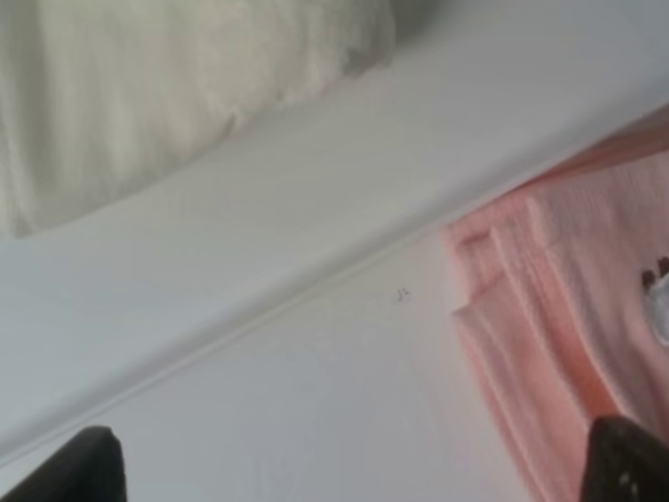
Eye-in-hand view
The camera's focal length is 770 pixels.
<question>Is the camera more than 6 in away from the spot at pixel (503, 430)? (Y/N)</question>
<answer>Y</answer>
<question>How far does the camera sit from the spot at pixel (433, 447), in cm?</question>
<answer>around 26.1 cm</answer>
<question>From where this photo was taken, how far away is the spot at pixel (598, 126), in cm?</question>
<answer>around 24.6 cm</answer>
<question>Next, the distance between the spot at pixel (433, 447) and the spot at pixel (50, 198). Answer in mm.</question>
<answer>around 160 mm</answer>
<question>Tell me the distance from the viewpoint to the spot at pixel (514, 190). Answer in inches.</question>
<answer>around 9.7 in</answer>
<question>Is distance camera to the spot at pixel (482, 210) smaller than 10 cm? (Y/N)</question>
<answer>N</answer>
